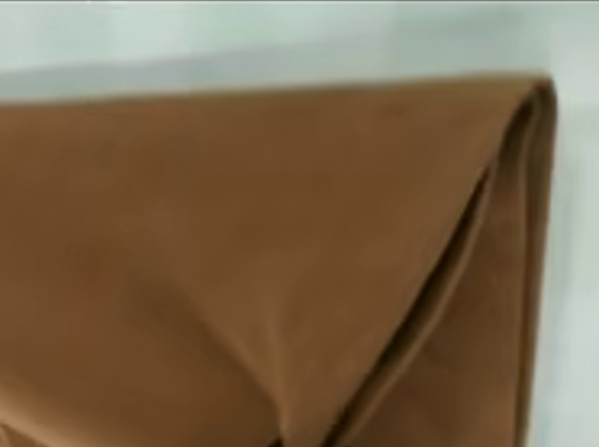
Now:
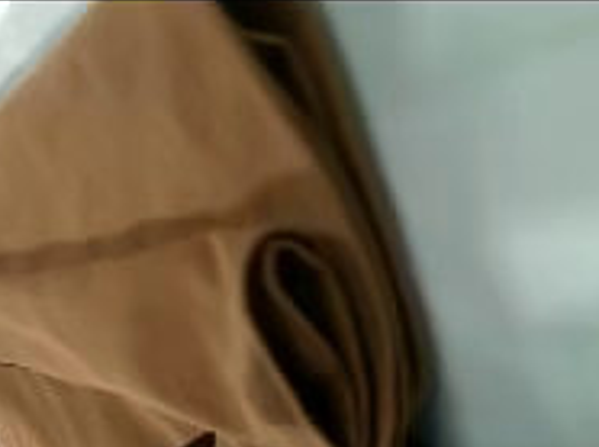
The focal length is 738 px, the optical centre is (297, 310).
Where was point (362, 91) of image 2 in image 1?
[550, 265]
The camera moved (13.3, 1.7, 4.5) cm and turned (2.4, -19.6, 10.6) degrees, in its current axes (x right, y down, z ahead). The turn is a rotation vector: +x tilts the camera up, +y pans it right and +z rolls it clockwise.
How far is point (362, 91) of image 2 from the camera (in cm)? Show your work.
Same point in image 1: (550, 265)
Lens distortion: small
Without the rotation = (550, 265) rotated by (-2.4, 19.6, -10.6) degrees = (868, 208)
Parallax in x = 868 - 362 = 506 px
Pixels from centre = 868 - 297 = 571 px
Depth = (focal length * move right - pixels from centre * move ahead) / parallax = (738 * 13.3 - 571 * 4.5) / 506 = (9815.4 - 2569.5) / 506 = 7245.9 / 506 = 14.3 cm
